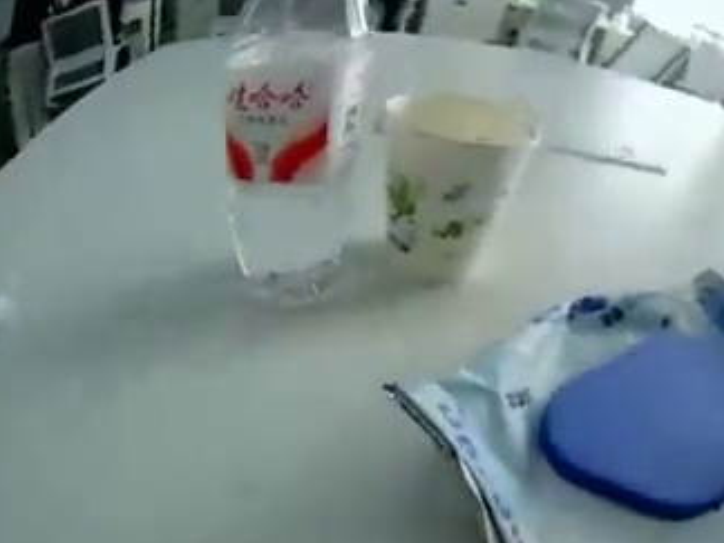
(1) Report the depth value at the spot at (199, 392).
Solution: Around 18.7 centimeters
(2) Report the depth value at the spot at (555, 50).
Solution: Around 278.0 centimeters
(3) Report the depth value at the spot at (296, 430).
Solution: Around 17.2 centimeters
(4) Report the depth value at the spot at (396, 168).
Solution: Around 21.1 centimeters
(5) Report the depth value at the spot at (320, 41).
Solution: Around 15.8 centimeters
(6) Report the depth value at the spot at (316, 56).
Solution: Around 15.9 centimeters
